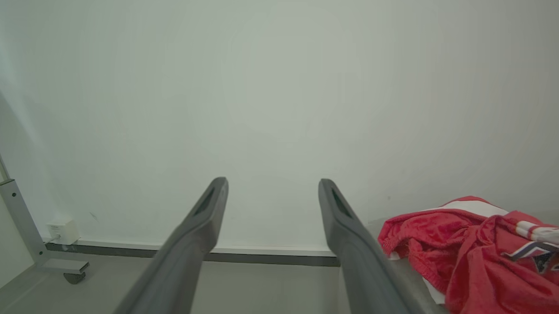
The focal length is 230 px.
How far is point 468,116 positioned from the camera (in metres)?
0.578

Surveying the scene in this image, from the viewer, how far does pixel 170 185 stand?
742 mm

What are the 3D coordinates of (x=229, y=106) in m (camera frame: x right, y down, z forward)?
(-0.141, -0.139, 0.647)

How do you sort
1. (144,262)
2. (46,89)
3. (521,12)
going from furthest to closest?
(144,262), (46,89), (521,12)

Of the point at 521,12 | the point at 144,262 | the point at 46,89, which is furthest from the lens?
the point at 144,262

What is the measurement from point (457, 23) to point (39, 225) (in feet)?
5.079

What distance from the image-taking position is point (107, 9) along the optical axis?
23.82 inches

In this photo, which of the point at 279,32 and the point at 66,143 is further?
the point at 66,143

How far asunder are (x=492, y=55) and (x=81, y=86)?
110.6 cm

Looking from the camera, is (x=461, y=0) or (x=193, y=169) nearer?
(x=461, y=0)

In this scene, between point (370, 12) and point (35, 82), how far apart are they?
3.268 ft

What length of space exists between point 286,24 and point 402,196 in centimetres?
56.2

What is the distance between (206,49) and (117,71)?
0.915 ft

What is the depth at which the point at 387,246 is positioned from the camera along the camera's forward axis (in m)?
0.335

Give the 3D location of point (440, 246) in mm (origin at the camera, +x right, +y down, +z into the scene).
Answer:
(203, 114, 281)

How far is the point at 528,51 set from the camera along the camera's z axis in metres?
0.517

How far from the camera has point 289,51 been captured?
58.8cm

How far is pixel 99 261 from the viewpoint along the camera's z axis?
32.92 inches

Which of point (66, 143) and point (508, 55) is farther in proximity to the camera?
point (66, 143)

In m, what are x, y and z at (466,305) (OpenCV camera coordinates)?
(0.179, 0.142, 0.204)

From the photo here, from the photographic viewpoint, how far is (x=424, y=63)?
0.558 m

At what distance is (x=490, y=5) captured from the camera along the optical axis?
19.83 inches

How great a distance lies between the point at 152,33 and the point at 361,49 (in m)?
0.537
